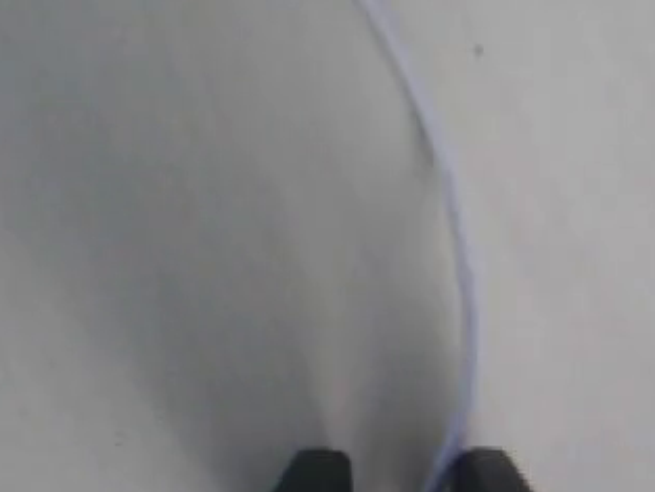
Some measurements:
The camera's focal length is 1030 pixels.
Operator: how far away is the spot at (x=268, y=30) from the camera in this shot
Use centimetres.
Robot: Estimated at 12.5 cm.
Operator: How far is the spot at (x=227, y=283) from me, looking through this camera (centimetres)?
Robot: Roughly 12.8 cm from the viewpoint.
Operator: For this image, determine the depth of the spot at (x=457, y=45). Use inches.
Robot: 5.0 in from the camera.
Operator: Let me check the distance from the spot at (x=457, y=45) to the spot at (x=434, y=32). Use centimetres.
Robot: Roughly 0.3 cm in a straight line.
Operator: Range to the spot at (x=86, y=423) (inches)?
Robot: 5.0 in, roughly.
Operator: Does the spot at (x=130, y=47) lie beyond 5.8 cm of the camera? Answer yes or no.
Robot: yes
